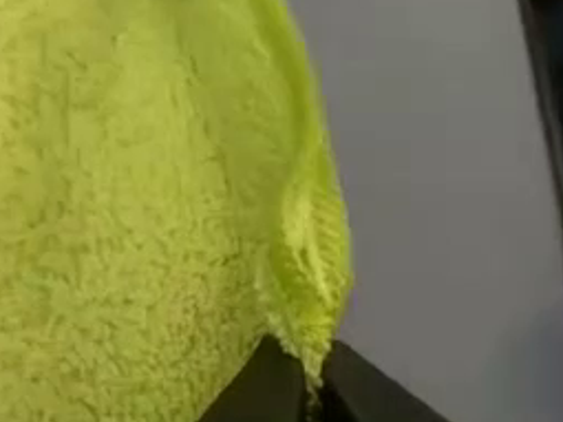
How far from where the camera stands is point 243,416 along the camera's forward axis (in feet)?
0.25

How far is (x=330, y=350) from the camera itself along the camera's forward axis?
10.1cm

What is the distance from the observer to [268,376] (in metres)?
0.09

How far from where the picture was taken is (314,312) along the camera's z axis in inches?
4.26

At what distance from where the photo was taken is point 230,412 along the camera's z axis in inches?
3.07

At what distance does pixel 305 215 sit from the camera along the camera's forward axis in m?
0.12
